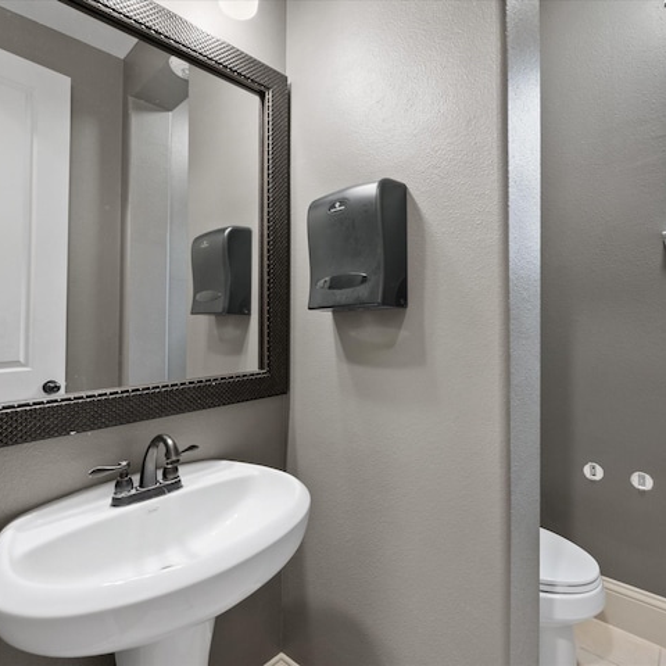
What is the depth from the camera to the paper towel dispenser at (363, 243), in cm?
108.0
